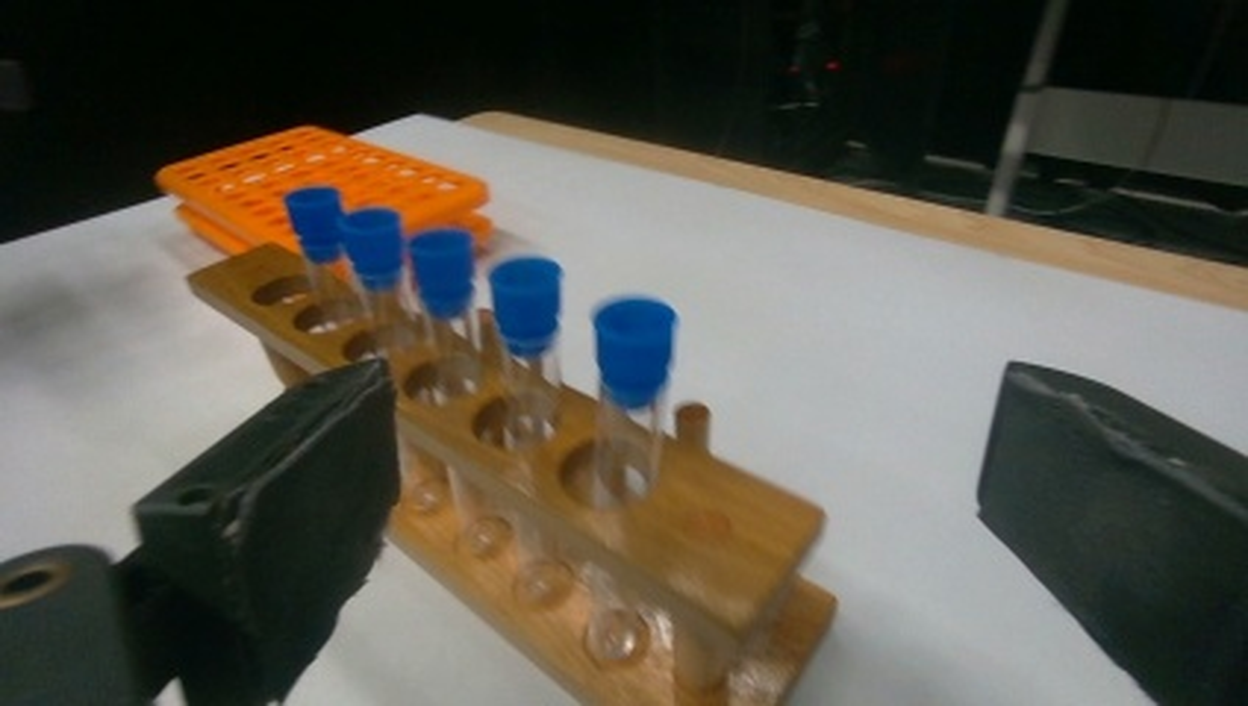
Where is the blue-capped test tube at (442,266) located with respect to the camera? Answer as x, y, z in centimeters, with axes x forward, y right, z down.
(15.3, -4.3, -2.1)
